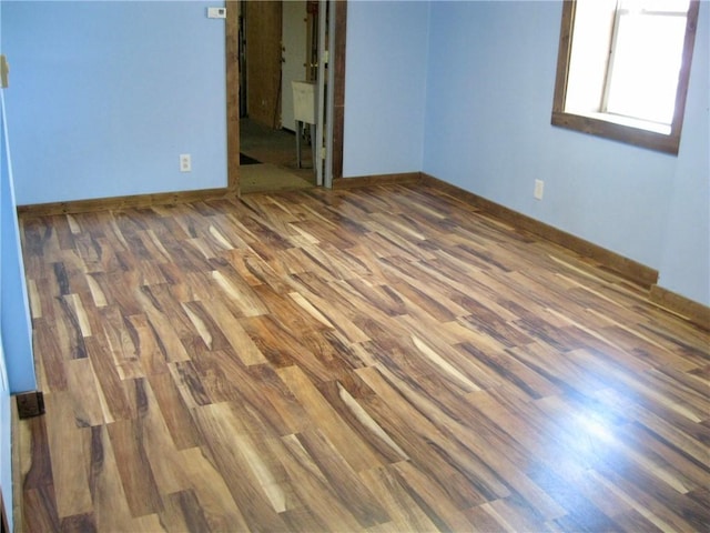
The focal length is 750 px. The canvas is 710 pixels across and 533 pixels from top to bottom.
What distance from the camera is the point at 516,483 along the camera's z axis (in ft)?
8.00

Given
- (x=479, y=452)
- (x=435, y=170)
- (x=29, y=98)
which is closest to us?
(x=479, y=452)

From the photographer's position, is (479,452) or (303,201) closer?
(479,452)

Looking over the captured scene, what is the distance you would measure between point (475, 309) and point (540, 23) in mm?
2173

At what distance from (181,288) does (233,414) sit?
133 cm

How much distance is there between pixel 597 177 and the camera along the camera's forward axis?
454 centimetres

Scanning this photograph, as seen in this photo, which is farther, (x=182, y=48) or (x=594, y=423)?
(x=182, y=48)

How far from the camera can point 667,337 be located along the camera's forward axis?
357cm

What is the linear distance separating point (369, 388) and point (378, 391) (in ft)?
0.14

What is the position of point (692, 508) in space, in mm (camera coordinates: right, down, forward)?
(1054, 753, 2348)

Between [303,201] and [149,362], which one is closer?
[149,362]

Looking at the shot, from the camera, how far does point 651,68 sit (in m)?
4.32

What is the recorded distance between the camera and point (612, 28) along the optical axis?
15.0 ft

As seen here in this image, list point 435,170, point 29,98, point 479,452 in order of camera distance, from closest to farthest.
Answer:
point 479,452, point 29,98, point 435,170

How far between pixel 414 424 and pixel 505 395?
444 millimetres

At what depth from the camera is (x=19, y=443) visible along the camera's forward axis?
100 inches

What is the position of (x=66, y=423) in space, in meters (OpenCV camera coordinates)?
(-1.03, 0.56, 2.69)

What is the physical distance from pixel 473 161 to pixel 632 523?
380 centimetres

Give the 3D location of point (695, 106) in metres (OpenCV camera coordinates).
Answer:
(1.66, -0.78, 3.67)

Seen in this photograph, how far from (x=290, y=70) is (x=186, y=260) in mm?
4603

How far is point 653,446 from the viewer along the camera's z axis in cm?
267

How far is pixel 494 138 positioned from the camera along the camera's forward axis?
215 inches

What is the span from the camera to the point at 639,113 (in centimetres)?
445
